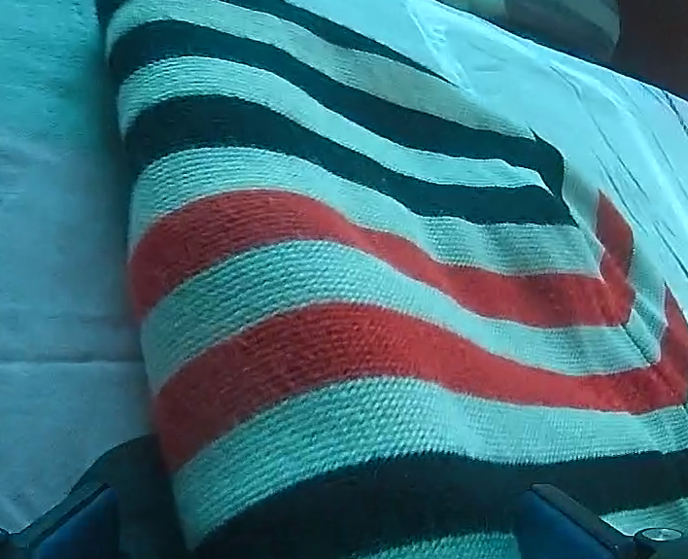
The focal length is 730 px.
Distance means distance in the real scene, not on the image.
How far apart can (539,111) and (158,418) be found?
39.1 cm

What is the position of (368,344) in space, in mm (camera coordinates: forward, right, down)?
(160, 5, 14)

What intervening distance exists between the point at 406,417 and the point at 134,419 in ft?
0.250

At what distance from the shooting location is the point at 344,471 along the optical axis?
0.464 ft

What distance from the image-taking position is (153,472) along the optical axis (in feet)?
0.520

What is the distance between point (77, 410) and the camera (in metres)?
0.176

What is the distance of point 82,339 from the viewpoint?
188mm

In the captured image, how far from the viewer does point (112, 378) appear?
188 millimetres

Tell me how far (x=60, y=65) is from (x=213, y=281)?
130 mm

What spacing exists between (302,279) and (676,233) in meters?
0.442

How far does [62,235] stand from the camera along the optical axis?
0.203 m

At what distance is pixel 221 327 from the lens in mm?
159

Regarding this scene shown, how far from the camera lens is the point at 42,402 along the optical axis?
171 millimetres

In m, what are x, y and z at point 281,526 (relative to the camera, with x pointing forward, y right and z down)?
(0.137, -0.012, 0.048)

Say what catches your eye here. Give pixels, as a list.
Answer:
- striped knit garment (381, 272)
